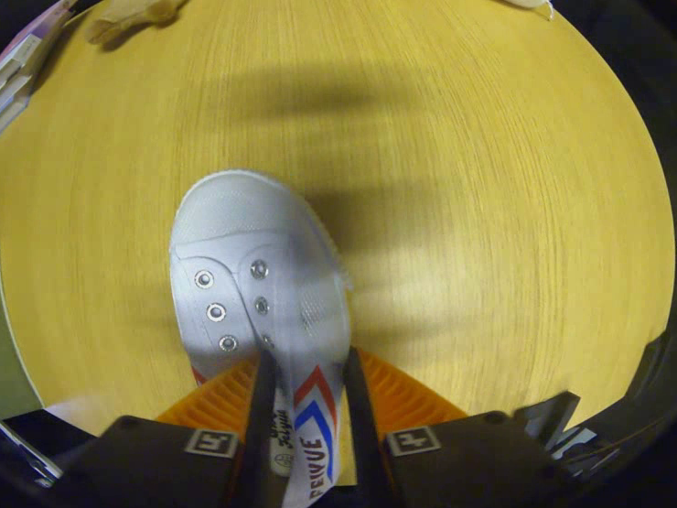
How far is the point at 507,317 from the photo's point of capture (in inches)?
6.78

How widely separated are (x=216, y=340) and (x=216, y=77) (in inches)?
8.26

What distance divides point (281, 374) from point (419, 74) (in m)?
0.232

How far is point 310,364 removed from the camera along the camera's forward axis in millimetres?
128

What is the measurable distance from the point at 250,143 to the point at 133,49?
219 mm

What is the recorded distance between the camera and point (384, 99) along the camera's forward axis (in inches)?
6.85

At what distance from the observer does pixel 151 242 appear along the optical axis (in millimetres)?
177

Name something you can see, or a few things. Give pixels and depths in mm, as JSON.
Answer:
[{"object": "round light wooden desk", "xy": [451, 171], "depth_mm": 173}]

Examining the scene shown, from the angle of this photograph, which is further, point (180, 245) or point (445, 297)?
point (445, 297)

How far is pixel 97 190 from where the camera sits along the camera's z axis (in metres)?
0.180

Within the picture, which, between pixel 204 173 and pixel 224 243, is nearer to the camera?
pixel 224 243

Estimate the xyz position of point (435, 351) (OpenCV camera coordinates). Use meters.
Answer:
(0.062, 0.071, 0.175)

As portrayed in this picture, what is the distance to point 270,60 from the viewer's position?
0.176 m

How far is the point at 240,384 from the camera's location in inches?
4.40

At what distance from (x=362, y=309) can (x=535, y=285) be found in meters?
0.119

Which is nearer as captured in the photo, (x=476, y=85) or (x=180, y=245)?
(x=180, y=245)

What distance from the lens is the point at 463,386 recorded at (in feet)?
0.570

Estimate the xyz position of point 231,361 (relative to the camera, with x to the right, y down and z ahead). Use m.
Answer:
(-0.052, 0.062, 0.134)
